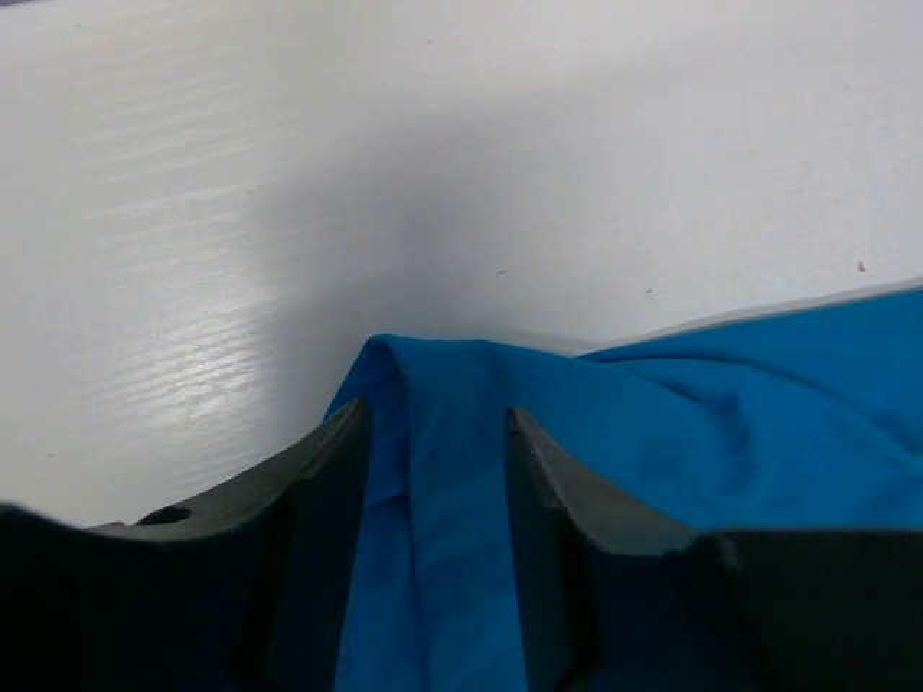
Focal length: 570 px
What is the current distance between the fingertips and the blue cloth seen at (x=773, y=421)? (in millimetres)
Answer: 130 mm
